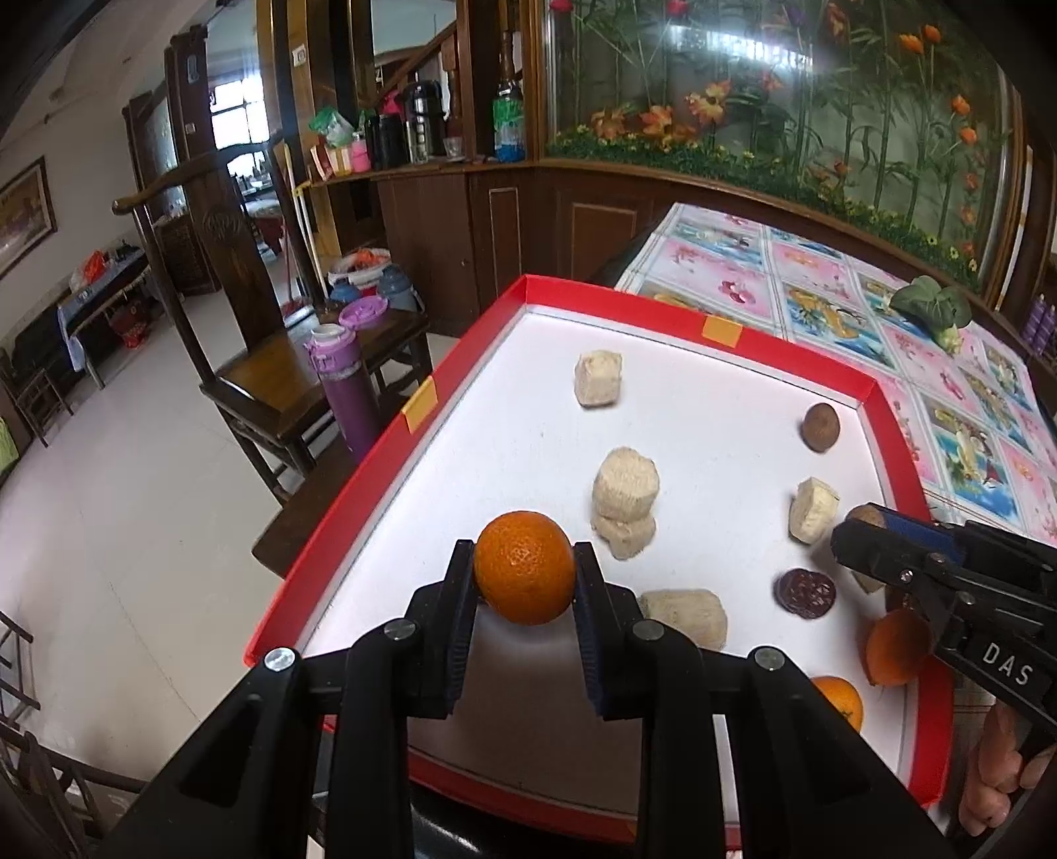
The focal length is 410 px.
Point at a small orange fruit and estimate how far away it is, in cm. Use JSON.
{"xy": [522, 556], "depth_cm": 9.9}
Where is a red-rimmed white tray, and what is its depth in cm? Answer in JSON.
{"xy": [493, 437], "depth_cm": 19.0}
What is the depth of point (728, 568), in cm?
14.3
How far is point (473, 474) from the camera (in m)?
0.17
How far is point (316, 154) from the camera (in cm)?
125.0
